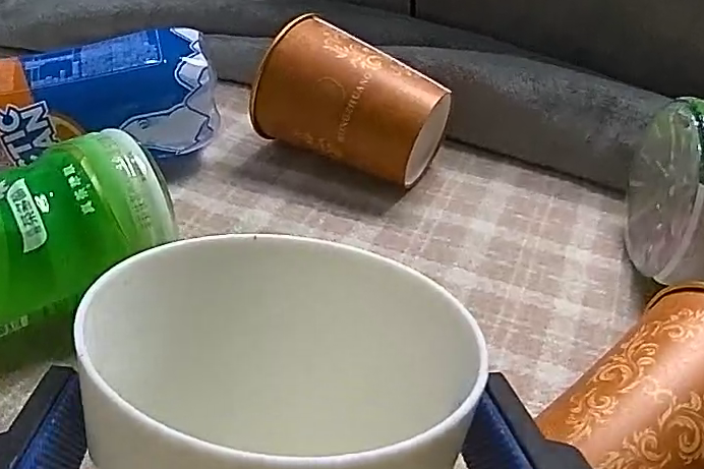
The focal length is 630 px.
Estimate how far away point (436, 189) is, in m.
0.306
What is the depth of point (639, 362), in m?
0.148
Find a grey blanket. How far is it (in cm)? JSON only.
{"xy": [532, 109], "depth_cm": 30.7}
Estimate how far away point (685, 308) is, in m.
0.157
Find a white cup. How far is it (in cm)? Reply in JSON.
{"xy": [284, 394], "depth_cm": 14.2}
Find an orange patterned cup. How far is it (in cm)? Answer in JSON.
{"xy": [329, 96], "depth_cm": 28.6}
